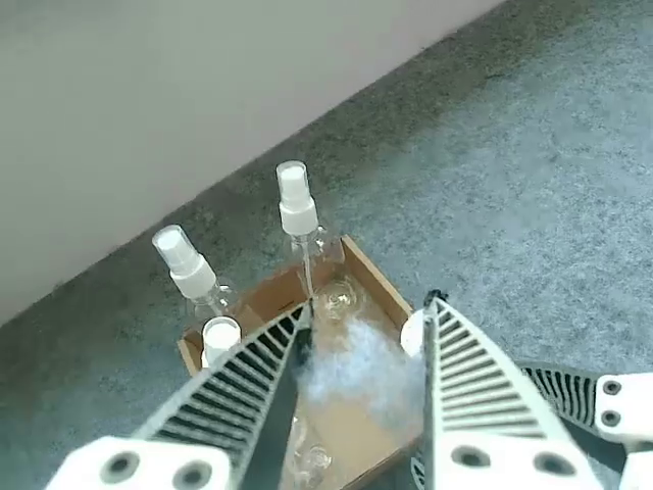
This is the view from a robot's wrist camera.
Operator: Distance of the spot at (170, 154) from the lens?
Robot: About 0.450 m
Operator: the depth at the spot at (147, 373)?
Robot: About 0.382 m
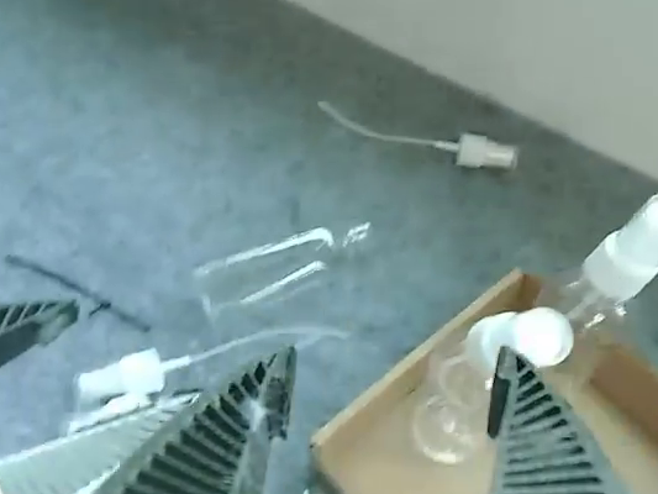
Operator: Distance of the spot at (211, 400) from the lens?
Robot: About 0.097 m
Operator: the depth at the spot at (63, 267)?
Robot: About 0.351 m
